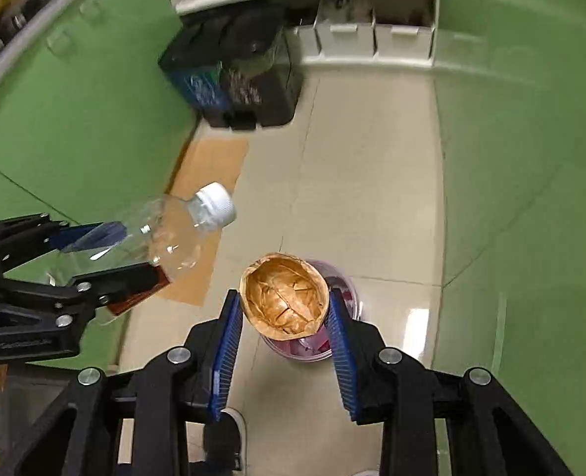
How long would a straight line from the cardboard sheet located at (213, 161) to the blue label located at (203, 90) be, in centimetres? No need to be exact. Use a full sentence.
The cardboard sheet located at (213, 161) and the blue label located at (203, 90) sit about 27 centimeters from each other.
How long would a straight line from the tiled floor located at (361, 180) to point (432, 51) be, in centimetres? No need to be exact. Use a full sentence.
The tiled floor located at (361, 180) and point (432, 51) sit about 56 centimeters from each other.
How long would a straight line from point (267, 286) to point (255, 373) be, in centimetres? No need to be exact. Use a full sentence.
Point (267, 286) and point (255, 373) sit about 73 centimeters from each other.
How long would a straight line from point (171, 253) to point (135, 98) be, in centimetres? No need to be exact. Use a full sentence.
Point (171, 253) and point (135, 98) sit about 86 centimeters from each other.
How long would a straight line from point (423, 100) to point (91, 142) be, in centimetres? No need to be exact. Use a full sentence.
Point (423, 100) and point (91, 142) sit about 109 centimeters from each other.
